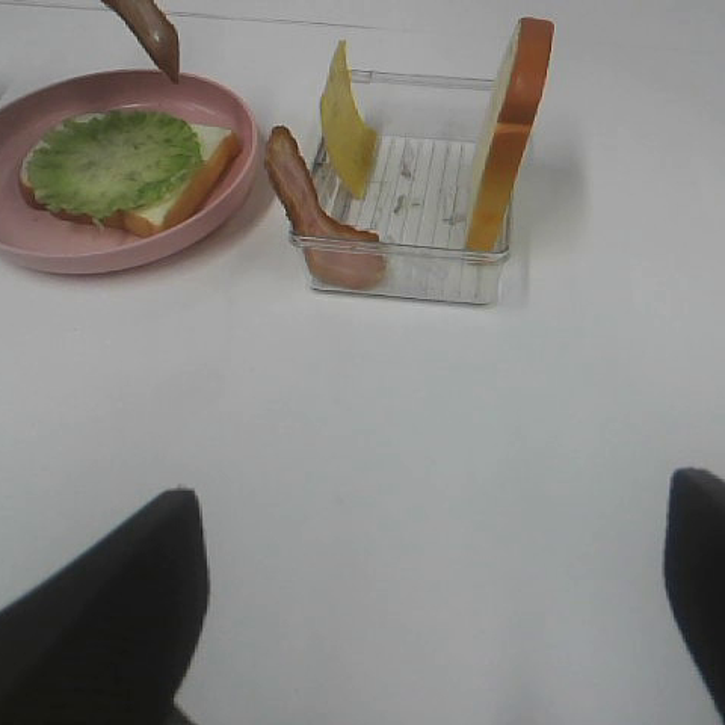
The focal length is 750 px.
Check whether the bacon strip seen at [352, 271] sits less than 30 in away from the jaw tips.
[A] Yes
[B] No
[A]
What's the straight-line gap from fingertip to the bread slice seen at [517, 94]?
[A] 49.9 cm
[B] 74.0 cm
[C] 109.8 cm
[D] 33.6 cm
[D]
